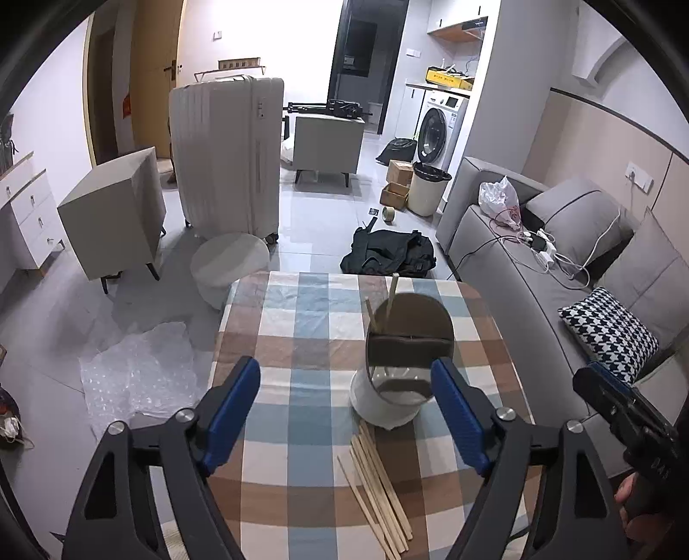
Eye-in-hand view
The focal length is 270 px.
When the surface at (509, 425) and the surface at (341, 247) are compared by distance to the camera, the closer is the surface at (509, 425).
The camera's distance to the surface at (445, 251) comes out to 125.1 cm.
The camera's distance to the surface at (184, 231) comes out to 117.5 cm.
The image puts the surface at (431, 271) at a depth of 120.1 cm.
